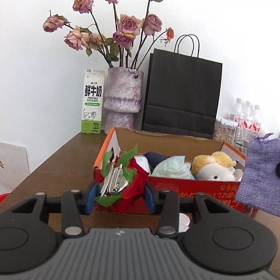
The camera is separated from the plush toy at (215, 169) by 10 inches.
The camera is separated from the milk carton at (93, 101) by 21 inches.
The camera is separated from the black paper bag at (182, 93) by 19 inches.
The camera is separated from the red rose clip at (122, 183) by 5 inches.
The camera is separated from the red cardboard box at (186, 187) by 8 inches.
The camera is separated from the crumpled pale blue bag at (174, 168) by 8 inches.
